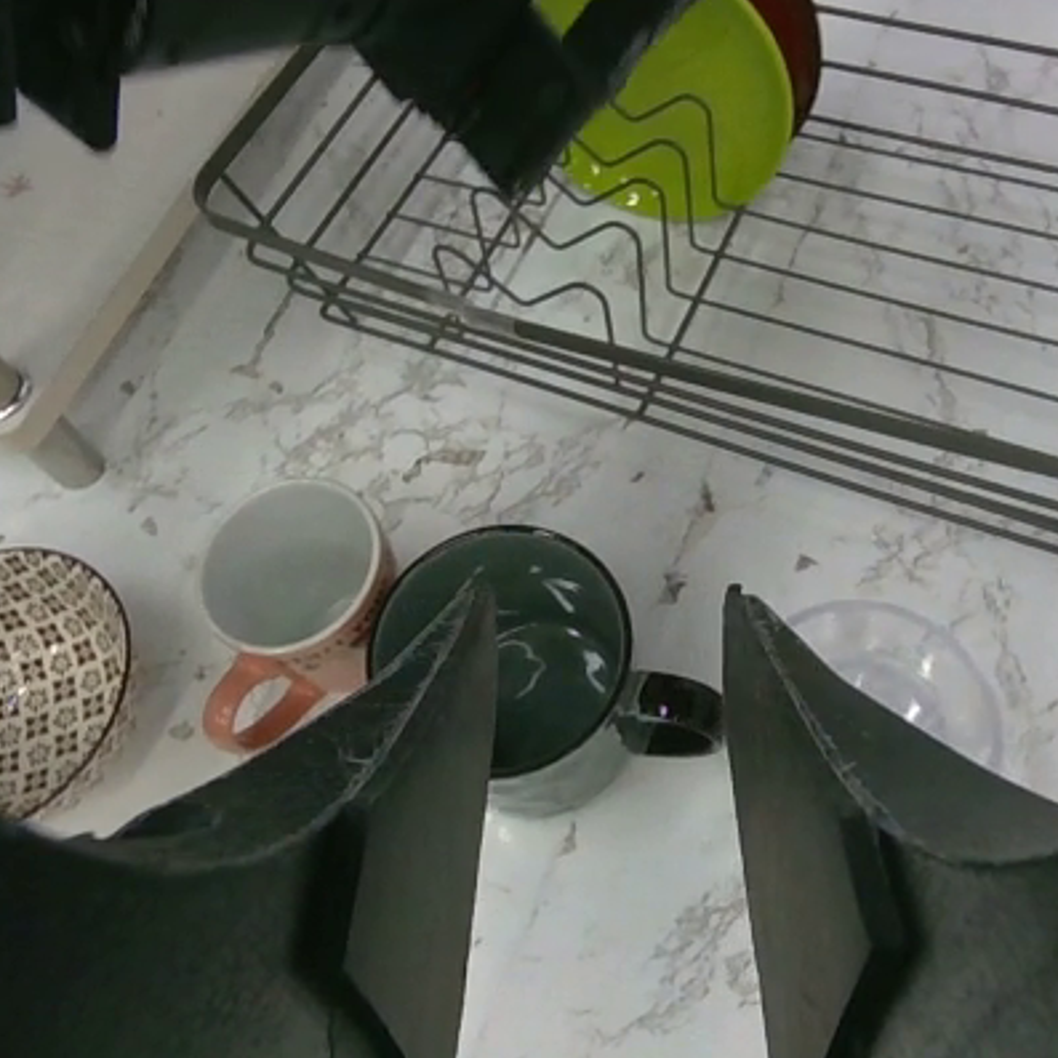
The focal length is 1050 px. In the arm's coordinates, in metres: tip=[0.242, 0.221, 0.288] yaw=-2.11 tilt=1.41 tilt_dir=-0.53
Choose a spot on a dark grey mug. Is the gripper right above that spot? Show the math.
Dark grey mug: pixel (568, 696)
Spot straight below the gripper: (695, 910)
Offset right in the image: about -0.047 m
Offset up in the image: about 0.080 m
Image right, in the arm's axes = (cos(yaw), sin(yaw)) = (cos(-2.11), sin(-2.11)) = (-0.513, -0.858)
Image up, in the arm's axes = (-sin(yaw), cos(yaw)) = (0.858, -0.513)
Move = offset right * image right + offset up * image up = -0.047 * (-0.513, -0.858) + 0.080 * (0.858, -0.513) = (0.093, -0.001) m
Goal = tip + move = (0.242, 0.221) + (0.093, -0.001) = (0.335, 0.220) m
Length of the move = sqrt(0.093^2 + (-0.001)^2) = 0.093 m
Lined up (within 0.02 m)? 0.093 >= 0.02, so no
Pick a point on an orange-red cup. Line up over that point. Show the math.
Orange-red cup: pixel (297, 571)
Spot straight below the gripper: (695, 910)
Offset right in the image: about -0.145 m
Offset up in the image: about 0.116 m
Image right, in the arm's axes = (cos(yaw), sin(yaw)) = (cos(-2.11), sin(-2.11)) = (-0.513, -0.858)
Image up, in the arm's axes = (-sin(yaw), cos(yaw)) = (0.858, -0.513)
Move = offset right * image right + offset up * image up = -0.145 * (-0.513, -0.858) + 0.116 * (0.858, -0.513) = (0.174, 0.065) m
Goal = tip + move = (0.242, 0.221) + (0.174, 0.065) = (0.416, 0.286) m
Length of the move = sqrt(0.174^2 + 0.065^2) = 0.186 m
Lined up before moving (within 0.02 m)? 0.186 >= 0.02, so no
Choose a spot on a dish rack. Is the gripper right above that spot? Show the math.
Dish rack: pixel (888, 326)
Spot straight below the gripper: (695, 910)
Offset right in the image: about 0.106 m
Offset up in the image: about 0.259 m
Image right, in the arm's axes = (cos(yaw), sin(yaw)) = (cos(-2.11), sin(-2.11)) = (-0.513, -0.858)
Image up, in the arm's axes = (-sin(yaw), cos(yaw)) = (0.858, -0.513)
Move = offset right * image right + offset up * image up = 0.106 * (-0.513, -0.858) + 0.259 * (0.858, -0.513) = (0.168, -0.224) m
Goal = tip + move = (0.242, 0.221) + (0.168, -0.224) = (0.410, -0.003) m
Length of the move = sqrt(0.168^2 + (-0.224)^2) = 0.280 m
Lined up (within 0.02 m)? 0.280 >= 0.02, so no
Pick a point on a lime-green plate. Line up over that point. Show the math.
Lime-green plate: pixel (640, 153)
Spot straight below the gripper: (695, 910)
Offset right in the image: about -0.008 m
Offset up in the image: about 0.341 m
Image right, in the arm's axes = (cos(yaw), sin(yaw)) = (cos(-2.11), sin(-2.11)) = (-0.513, -0.858)
Image up, in the arm's axes = (-sin(yaw), cos(yaw)) = (0.858, -0.513)
Move = offset right * image right + offset up * image up = -0.008 * (-0.513, -0.858) + 0.341 * (0.858, -0.513) = (0.297, -0.168) m
Goal = tip + move = (0.242, 0.221) + (0.297, -0.168) = (0.539, 0.053) m
Length of the move = sqrt(0.297^2 + (-0.168)^2) = 0.341 m
Lined up before moving (within 0.02 m)? 0.341 >= 0.02, so no
